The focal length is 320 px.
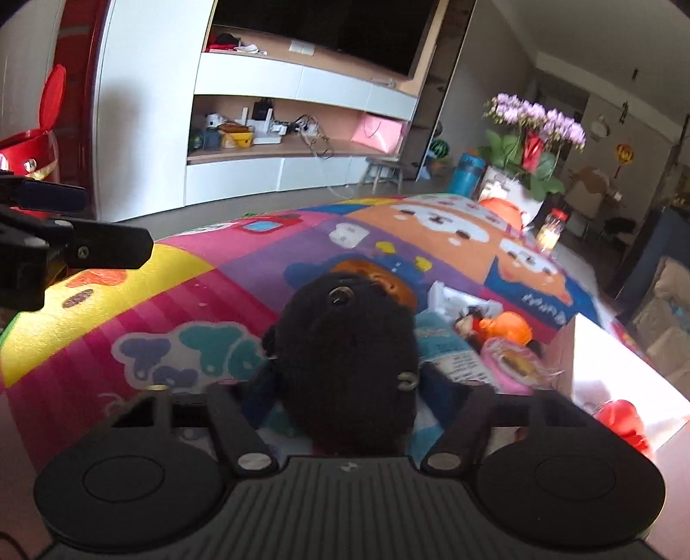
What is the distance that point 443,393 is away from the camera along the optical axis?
100mm

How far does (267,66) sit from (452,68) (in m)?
1.798

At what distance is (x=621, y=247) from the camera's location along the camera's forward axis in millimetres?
2642

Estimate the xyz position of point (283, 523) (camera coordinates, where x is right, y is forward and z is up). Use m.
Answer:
(-0.010, 0.040, -0.036)

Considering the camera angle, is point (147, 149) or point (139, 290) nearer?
point (139, 290)

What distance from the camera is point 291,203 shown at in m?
1.698

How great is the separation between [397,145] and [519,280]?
7.168 feet

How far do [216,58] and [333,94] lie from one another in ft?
2.591

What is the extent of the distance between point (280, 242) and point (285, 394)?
22.2 cm

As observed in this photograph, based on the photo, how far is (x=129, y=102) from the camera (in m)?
0.896

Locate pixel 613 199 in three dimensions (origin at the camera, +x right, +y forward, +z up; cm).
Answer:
(310.2, 271.5, 106.4)

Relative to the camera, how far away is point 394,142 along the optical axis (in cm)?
224.6

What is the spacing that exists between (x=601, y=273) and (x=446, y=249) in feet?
9.745

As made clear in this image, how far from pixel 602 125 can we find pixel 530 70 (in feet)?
4.730

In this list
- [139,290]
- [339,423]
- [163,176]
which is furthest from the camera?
[163,176]

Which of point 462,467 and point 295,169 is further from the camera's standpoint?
point 295,169

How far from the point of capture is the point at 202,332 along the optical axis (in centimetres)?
19.7

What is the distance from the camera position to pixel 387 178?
234.5 cm

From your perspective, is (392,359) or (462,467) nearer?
(462,467)

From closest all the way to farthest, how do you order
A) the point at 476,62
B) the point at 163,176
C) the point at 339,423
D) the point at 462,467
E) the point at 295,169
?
the point at 462,467 → the point at 339,423 → the point at 163,176 → the point at 295,169 → the point at 476,62

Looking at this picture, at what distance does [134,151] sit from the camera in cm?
104.6

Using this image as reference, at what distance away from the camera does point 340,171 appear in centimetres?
201.6

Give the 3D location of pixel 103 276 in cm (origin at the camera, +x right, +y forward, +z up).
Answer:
(-20.6, 21.1, 1.2)
